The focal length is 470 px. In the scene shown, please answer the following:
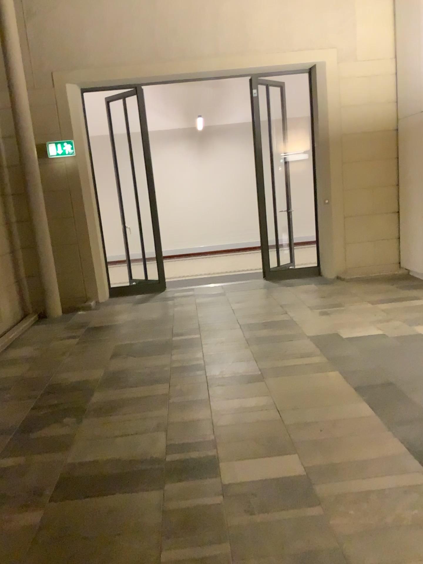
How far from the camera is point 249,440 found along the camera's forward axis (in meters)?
2.85

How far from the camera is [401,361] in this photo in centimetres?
380

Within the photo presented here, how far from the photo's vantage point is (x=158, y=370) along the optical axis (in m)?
4.09

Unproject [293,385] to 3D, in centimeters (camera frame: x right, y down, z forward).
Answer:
(63, 84, 357)

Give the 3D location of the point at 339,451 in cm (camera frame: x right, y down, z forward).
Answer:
(73, 99, 264)

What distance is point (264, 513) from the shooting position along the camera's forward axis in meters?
2.19

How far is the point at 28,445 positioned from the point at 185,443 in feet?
3.37

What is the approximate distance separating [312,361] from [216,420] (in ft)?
4.05

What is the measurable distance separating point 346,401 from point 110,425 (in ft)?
5.34

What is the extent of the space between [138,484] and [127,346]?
2347mm

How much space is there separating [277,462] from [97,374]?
80.3 inches

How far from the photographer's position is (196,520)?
2191 mm

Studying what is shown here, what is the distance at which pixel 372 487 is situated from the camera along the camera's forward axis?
7.58ft

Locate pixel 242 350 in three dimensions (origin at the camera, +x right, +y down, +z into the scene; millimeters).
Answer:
(300, 701, 4406)

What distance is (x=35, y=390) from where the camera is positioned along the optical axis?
3908mm

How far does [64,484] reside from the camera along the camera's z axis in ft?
8.40

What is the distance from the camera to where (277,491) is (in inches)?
92.3
